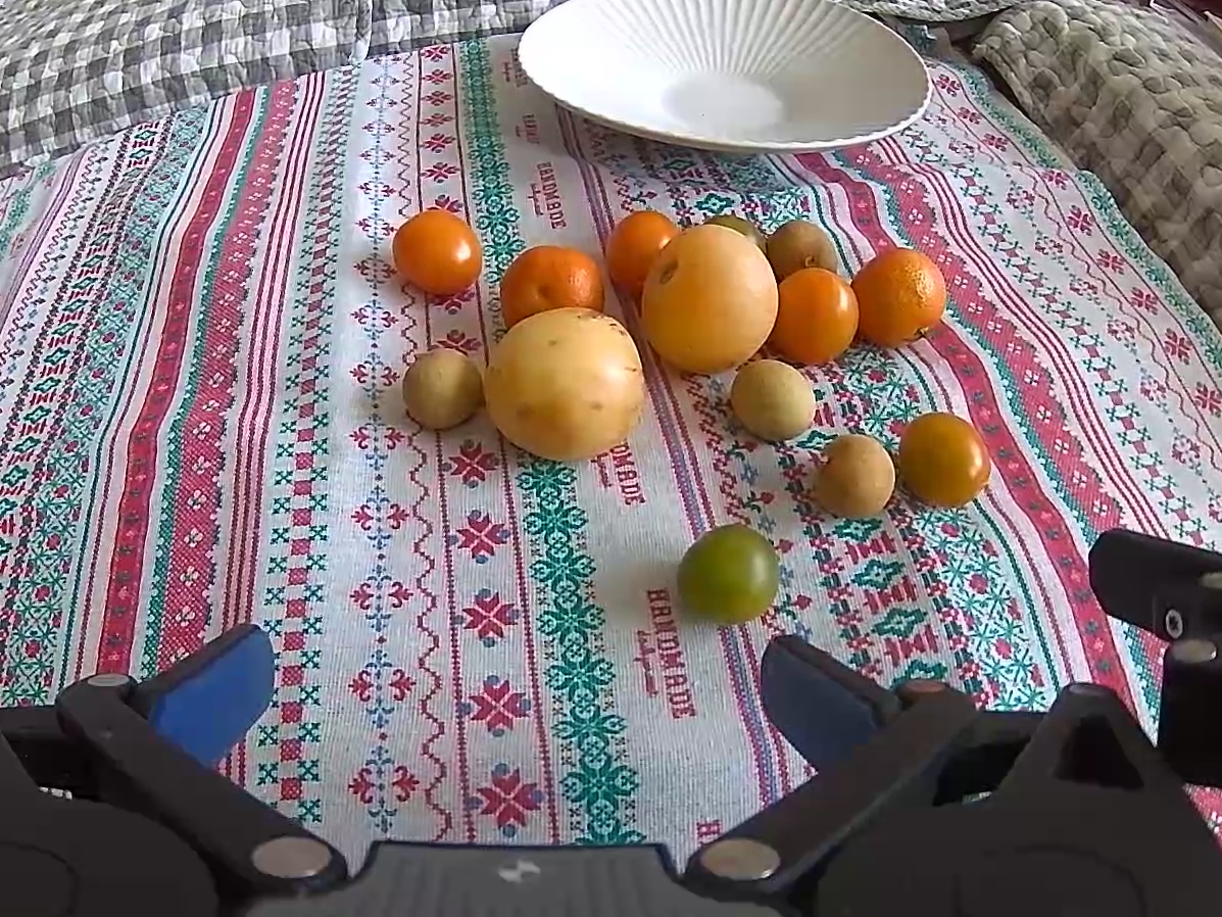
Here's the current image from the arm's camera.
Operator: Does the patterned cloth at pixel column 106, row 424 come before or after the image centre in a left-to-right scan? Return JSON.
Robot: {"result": "before"}
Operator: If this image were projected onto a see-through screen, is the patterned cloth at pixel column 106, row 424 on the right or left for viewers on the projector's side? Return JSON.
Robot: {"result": "left"}
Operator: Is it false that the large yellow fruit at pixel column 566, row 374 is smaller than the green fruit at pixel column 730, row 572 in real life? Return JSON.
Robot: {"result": "yes"}
